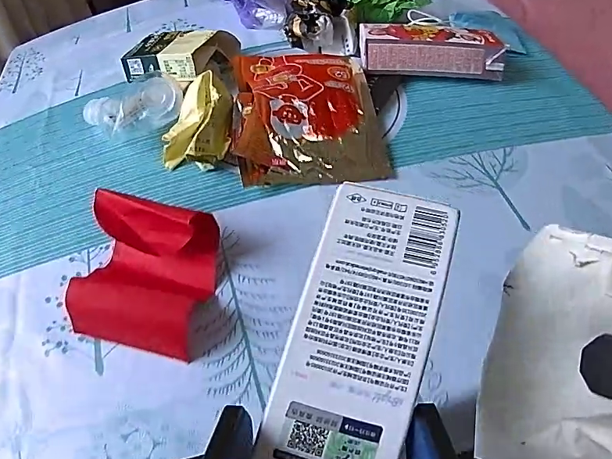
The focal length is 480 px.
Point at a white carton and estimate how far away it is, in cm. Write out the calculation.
Pixel: (356, 353)
Opposite edges: (277, 373), (410, 414)
Apparent size = sqrt((410 - 277)**2 + (414 - 373)**2) = 139 px
Real size ~ 3.5 cm
Distance from the camera = focal length * real size / apparent size = 480 * 3.5 / 139 = 12.1 cm
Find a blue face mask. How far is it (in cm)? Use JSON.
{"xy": [490, 21], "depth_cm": 45.1}
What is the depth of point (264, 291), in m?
0.31
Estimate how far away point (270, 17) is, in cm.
47.0
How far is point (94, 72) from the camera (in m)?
0.47
